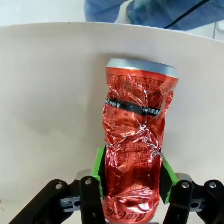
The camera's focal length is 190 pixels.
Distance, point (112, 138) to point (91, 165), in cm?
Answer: 6
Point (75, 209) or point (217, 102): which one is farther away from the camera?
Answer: point (217, 102)
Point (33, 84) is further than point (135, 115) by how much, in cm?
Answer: 2
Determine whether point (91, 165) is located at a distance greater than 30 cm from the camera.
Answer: No.
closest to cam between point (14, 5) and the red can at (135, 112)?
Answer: red can at (135, 112)
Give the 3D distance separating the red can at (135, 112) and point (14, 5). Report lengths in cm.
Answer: 105
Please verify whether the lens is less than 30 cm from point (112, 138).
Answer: Yes.
